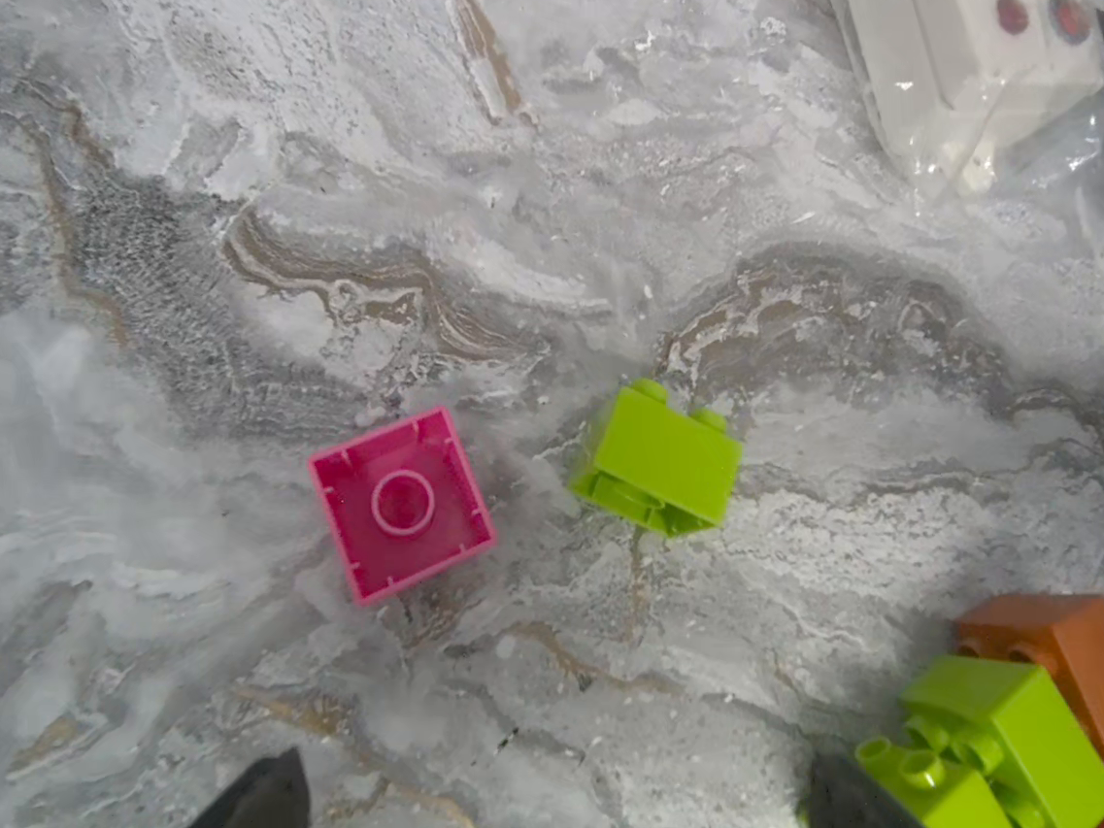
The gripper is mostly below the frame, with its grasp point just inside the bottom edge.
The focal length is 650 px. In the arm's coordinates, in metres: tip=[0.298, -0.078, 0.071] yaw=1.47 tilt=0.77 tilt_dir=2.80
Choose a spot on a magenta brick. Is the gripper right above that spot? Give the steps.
Magenta brick: pixel (403, 504)
Spot straight below the gripper: (498, 731)
Offset right in the image ≈ -0.025 m
Offset up in the image ≈ 0.047 m
Image right, in the arm's axes = (cos(yaw), sin(yaw)) = (cos(1.47), sin(1.47)) = (0.101, 0.995)
Image up, in the arm's axes = (-sin(yaw), cos(yaw)) = (-0.995, 0.101)
Move = offset right × image right + offset up × image up = -0.025 × (0.101, 0.995) + 0.047 × (-0.995, 0.101) = (-0.049, -0.020) m
Goal = tip + move = (0.298, -0.078) + (-0.049, -0.020) = (0.249, -0.098) m
Distance to move = √((-0.049)² + (-0.020)²) = 0.053 m
Lined up (within 0.02 m)? 0.053 ≥ 0.02, so no
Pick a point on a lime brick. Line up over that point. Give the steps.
Lime brick: pixel (656, 462)
Spot straight below the gripper: (498, 731)
Offset right in the image ≈ 0.030 m
Offset up in the image ≈ 0.055 m
Image right, in the arm's axes = (cos(yaw), sin(yaw)) = (cos(1.47), sin(1.47)) = (0.101, 0.995)
Image up, in the arm's axes = (-sin(yaw), cos(yaw)) = (-0.995, 0.101)
Move = offset right × image right + offset up × image up = 0.030 × (0.101, 0.995) + 0.055 × (-0.995, 0.101) = (-0.052, 0.035) m
Goal = tip + move = (0.298, -0.078) + (-0.052, 0.035) = (0.246, -0.043) m
Distance to move = √((-0.052)² + 0.035²) = 0.063 m
Already lined up (within 0.02 m)? 0.063 ≥ 0.02, so no
